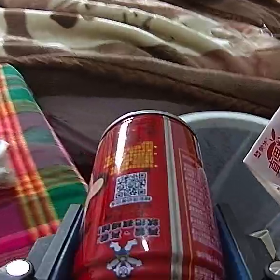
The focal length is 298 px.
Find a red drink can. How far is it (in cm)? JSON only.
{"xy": [150, 217], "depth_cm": 8.5}
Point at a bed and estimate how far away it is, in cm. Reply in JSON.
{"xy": [80, 29], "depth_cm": 66.4}
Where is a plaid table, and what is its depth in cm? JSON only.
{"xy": [17, 203], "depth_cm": 22.9}
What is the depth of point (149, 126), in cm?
12.1
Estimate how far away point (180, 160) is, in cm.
10.8
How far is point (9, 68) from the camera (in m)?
0.414
